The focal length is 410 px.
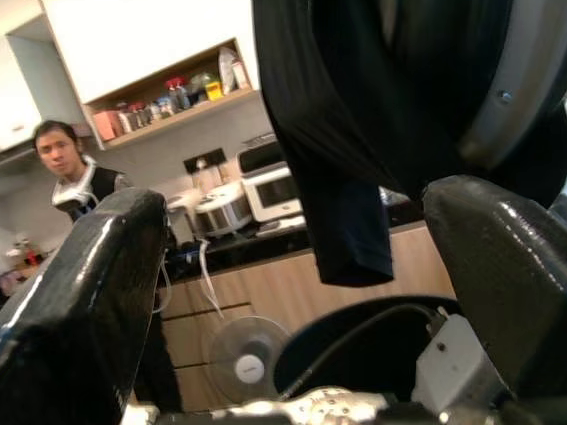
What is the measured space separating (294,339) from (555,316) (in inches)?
18.55

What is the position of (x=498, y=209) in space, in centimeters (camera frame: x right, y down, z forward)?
(3.9, -0.1, 7.4)

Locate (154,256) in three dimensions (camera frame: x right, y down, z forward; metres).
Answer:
(-0.028, 0.010, 0.089)

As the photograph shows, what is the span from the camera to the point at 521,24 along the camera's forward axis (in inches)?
10.39

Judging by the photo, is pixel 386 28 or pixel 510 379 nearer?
pixel 510 379

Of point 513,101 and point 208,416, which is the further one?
point 513,101

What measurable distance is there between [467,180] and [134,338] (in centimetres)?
7.6

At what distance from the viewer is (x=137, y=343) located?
3.01 inches

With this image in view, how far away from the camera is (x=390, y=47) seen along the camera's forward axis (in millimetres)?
304

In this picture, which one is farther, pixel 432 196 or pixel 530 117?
pixel 530 117

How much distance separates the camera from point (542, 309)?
65 millimetres

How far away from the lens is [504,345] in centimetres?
7.7

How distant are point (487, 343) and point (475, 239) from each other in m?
0.022

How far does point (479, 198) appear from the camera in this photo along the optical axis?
0.080 m

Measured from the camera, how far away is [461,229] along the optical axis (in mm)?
85

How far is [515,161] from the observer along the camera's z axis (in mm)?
308

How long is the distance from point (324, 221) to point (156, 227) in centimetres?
43.9

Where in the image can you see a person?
[66,170]
